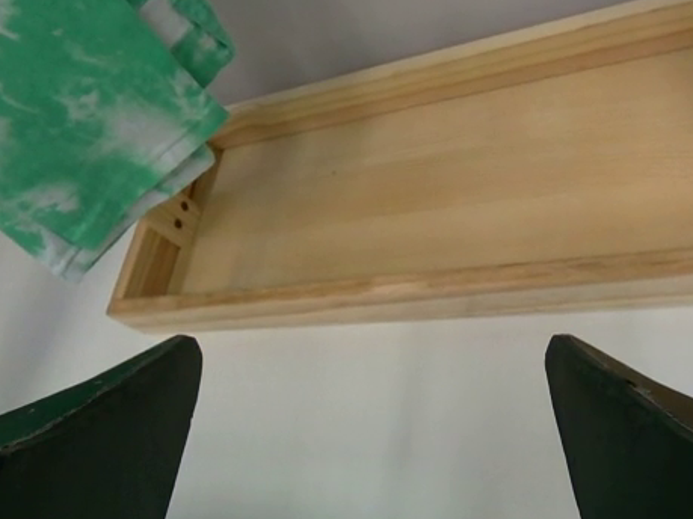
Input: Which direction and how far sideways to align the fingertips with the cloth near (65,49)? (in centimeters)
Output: 18.8 centimeters to the left.
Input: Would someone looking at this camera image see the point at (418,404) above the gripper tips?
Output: No.
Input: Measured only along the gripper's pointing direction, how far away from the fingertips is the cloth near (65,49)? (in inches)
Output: 9.7 inches.
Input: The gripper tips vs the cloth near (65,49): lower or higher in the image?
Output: Lower.
